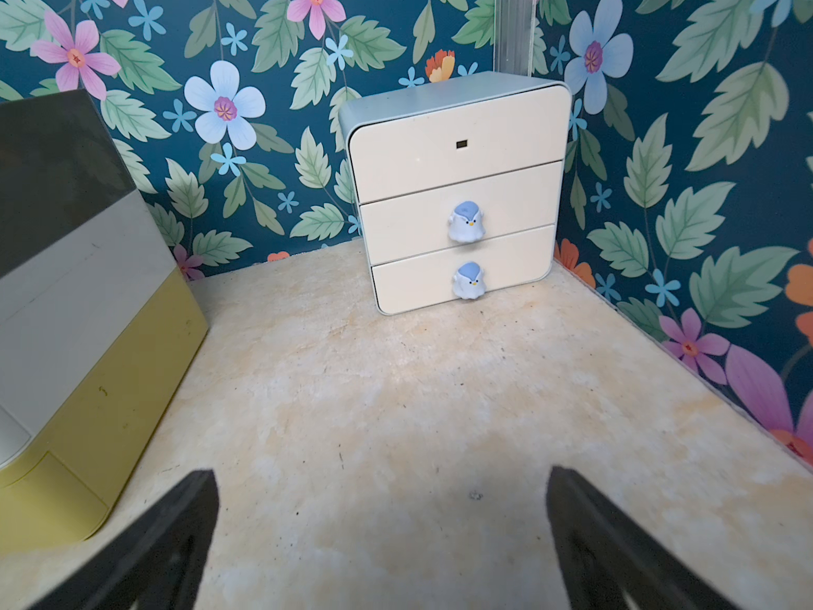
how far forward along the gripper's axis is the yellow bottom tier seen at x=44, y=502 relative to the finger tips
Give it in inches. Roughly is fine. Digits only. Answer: 3
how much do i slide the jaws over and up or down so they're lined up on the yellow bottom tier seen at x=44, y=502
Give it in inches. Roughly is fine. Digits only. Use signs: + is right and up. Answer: (-8, -4)
